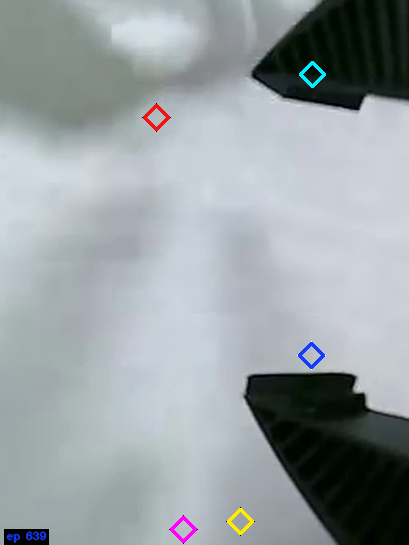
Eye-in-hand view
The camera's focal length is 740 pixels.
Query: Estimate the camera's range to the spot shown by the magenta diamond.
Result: Roughly 136 mm.
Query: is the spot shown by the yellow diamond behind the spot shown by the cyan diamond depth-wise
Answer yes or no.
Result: Yes.
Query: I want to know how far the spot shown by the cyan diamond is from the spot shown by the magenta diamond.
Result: It comes to 83 mm.
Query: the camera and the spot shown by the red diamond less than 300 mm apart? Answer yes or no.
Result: Yes.
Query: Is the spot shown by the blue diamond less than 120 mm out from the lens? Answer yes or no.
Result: No.
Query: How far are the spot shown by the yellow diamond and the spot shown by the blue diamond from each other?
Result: It's about 39 mm.
